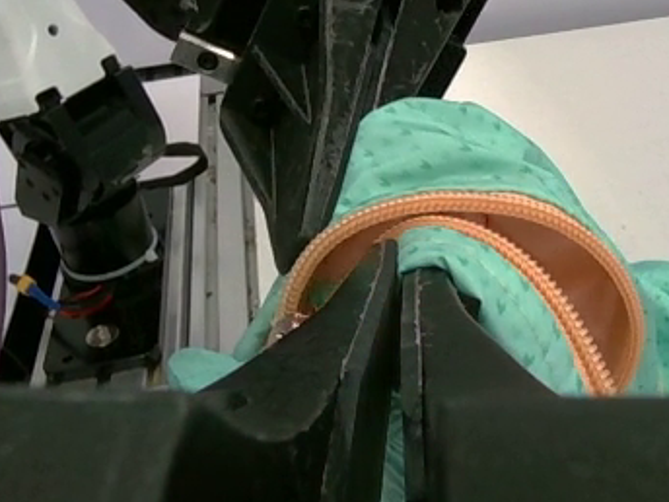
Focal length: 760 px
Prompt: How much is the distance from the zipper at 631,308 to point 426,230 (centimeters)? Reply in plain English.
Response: 4.9 centimetres or so.

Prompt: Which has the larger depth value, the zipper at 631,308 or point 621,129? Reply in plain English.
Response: Point 621,129 is further away.

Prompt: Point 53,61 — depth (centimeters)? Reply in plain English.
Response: 44.9 centimetres.

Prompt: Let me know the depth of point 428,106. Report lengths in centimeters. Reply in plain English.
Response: It's about 18.1 centimetres away.

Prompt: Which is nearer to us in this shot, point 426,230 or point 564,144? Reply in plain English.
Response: Point 426,230, I think.

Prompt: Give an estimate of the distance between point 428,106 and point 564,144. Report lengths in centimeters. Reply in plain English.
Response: Close to 48.7 centimetres.

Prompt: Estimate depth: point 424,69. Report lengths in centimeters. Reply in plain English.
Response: Around 19.1 centimetres.

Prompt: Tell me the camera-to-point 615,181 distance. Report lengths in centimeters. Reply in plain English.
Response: Its depth is about 58.1 centimetres.

